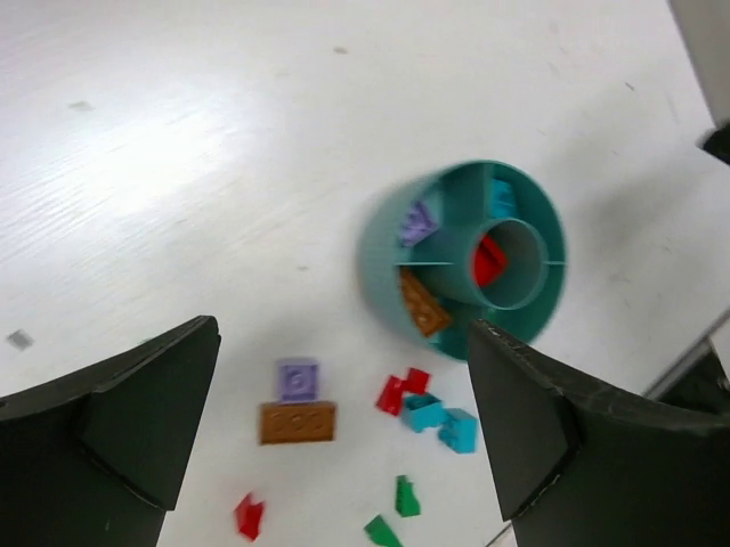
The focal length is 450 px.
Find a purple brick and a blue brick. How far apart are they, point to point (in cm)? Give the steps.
Purple brick: pixel (298, 375), depth ≈ 35.7 cm
Blue brick: pixel (422, 413), depth ≈ 38.6 cm
Offset in the image plane ≈ 11.0 cm
Depth offset = 38.6 - 35.7 = 2.9 cm
Straight-line distance = √(offset in the image plane² + depth offset²) = √(11.0² + 2.9²) = 11.4 cm
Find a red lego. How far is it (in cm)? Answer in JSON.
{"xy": [249, 512], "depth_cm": 35.5}
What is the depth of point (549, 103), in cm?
45.2
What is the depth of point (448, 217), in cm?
37.2
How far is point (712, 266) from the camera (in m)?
0.55
